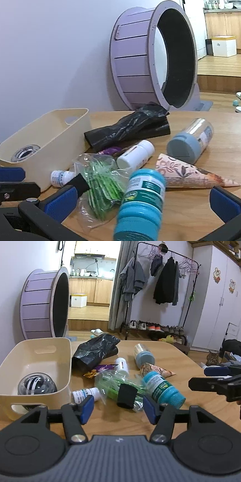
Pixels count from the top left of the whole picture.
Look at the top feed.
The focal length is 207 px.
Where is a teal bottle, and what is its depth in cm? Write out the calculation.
Position in the image: (141, 203)
Edge pixels: (121, 204), (162, 211)
Span in the image = √((162 − 121)² + (211 − 204)²) = 42 px
True span ≈ 4.3 cm
Distance = focal length × true span / span in the image = 207 × 4.3 / 42 = 21.2 cm
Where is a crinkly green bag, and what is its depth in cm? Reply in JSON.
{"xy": [101, 184], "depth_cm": 25.2}
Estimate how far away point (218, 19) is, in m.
2.732
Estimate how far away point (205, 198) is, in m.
0.239
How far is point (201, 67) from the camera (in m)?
2.267
